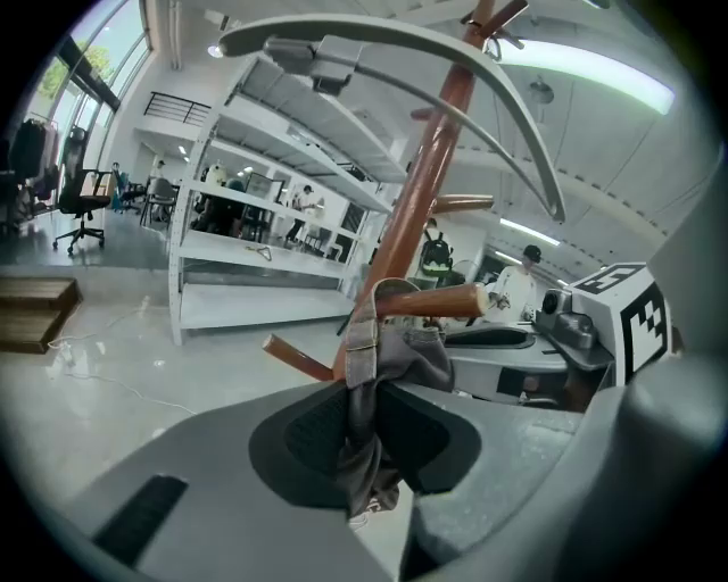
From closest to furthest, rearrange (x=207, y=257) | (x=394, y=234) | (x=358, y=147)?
(x=394, y=234)
(x=207, y=257)
(x=358, y=147)

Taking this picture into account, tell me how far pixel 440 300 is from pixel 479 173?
133.16 inches

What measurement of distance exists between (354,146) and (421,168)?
1813mm

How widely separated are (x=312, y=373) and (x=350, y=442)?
9.3cm

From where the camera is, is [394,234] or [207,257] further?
[207,257]

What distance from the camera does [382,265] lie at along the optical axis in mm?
152

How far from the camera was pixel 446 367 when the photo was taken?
0.109 meters

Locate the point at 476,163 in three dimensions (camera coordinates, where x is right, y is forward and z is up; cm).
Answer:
(157.4, 183.5, 182.7)

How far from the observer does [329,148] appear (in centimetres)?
149.1

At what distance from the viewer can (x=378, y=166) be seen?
5.432ft

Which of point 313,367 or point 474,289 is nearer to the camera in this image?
point 474,289

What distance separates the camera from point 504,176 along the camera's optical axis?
1.892m

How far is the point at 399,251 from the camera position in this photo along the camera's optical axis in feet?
0.478

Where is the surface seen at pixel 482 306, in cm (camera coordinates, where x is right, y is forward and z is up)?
(6.0, 7.8, -0.7)

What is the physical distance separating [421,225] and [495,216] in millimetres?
4558

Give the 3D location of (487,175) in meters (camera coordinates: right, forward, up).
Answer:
(1.981, 2.106, 1.883)

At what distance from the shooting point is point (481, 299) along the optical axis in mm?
78

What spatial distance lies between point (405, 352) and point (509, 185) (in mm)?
3496

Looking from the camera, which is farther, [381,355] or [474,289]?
[381,355]

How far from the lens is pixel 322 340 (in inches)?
64.54

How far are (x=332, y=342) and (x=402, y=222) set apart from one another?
1.670 metres

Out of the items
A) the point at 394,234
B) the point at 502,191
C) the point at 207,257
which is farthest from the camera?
the point at 502,191

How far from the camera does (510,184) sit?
1.985 meters
